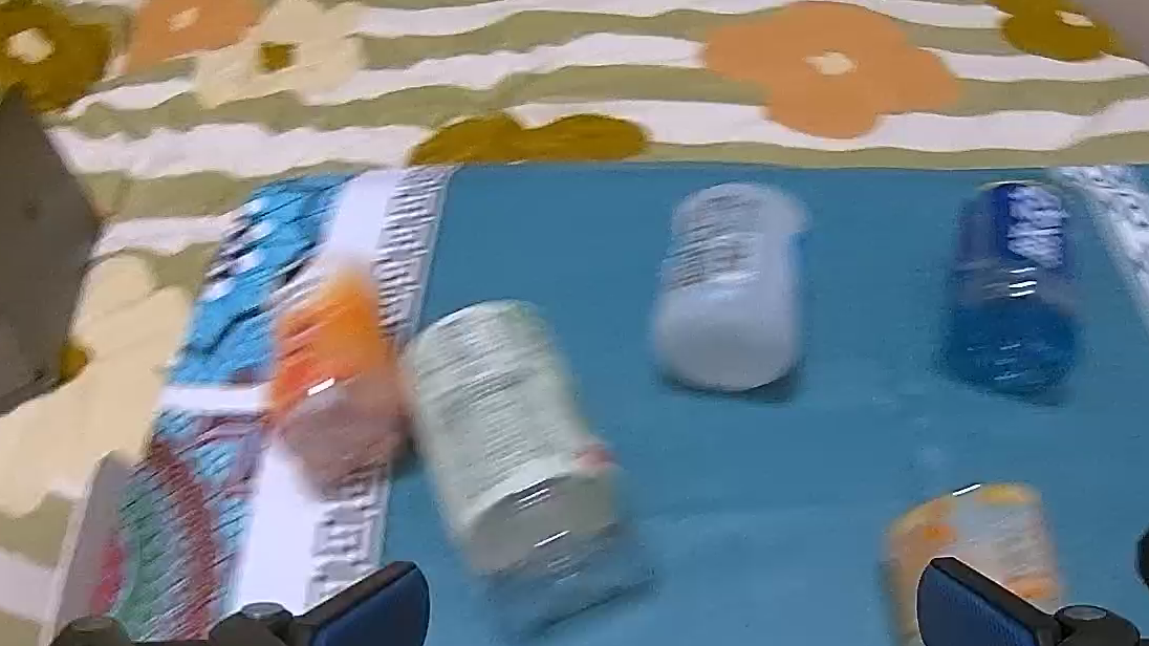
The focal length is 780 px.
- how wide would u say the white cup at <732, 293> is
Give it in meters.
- roughly 0.058 m
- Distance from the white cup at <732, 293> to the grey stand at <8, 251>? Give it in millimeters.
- roughly 638 mm
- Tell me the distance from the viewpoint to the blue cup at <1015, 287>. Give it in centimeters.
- roughly 30.1 cm
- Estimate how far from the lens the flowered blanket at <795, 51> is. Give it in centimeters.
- roughly 82.1 cm
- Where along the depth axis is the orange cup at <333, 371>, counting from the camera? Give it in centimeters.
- roughly 27.4 cm
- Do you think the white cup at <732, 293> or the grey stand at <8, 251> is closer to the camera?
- the white cup
